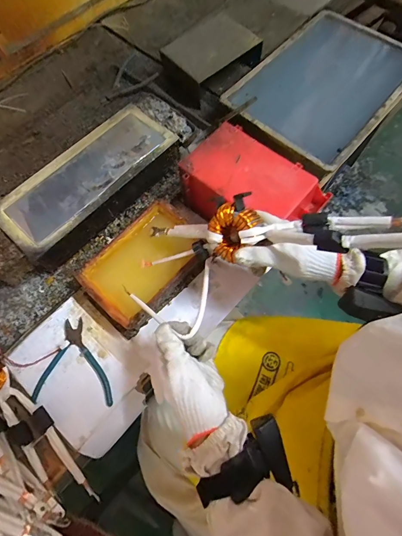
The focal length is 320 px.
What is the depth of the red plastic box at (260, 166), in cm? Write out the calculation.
Edges: (205, 139), (319, 210)
True size ≈ 24.0 cm
Apparent size = √((319 − 205)² + (210 − 139)²) = 134 px
Distance from the camera = focal length × true size ÷ apparent size = 320 × 24.0 ÷ 134 = 57.3 cm
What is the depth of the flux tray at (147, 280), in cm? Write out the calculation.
Edges: (96, 305), (194, 216)
True size ≈ 23.1 cm
Apparent size = √((194 − 96)² + (305 − 216)²) = 132 px
Distance from the camera = focal length × true size ÷ apparent size = 320 × 23.1 ÷ 132 = 56.0 cm
